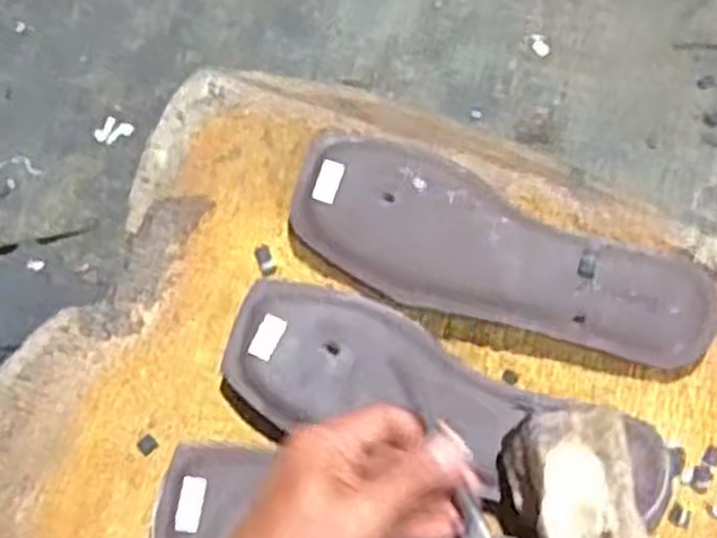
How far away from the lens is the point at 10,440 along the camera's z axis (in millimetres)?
465

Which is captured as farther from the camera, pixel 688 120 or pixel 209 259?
pixel 688 120

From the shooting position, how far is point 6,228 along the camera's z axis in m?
0.62

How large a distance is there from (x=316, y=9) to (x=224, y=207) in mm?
261

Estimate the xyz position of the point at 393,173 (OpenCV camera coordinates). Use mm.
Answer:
(21, -57, 509)

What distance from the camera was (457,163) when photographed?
51.5 cm

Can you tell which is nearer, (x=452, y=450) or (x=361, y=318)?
(x=452, y=450)

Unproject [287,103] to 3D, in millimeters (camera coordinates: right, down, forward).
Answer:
(-46, -107, 548)

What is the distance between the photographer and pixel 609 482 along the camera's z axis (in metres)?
0.41

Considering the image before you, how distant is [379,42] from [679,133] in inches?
9.59

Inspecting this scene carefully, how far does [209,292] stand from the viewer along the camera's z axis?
517mm

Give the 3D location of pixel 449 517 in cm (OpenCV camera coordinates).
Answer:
(4.5, 12.2, 42.2)

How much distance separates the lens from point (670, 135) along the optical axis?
0.66m

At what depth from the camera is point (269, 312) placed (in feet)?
1.62

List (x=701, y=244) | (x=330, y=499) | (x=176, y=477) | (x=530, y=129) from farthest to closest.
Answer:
1. (x=530, y=129)
2. (x=701, y=244)
3. (x=176, y=477)
4. (x=330, y=499)

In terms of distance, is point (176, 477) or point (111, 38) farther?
point (111, 38)

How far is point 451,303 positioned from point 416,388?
0.06 meters

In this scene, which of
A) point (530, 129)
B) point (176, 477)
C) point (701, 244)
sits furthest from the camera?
point (530, 129)

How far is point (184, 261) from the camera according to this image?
0.52m

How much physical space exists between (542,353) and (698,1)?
381mm

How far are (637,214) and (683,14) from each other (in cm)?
27.7

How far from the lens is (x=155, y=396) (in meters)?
0.49

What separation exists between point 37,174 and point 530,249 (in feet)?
1.24
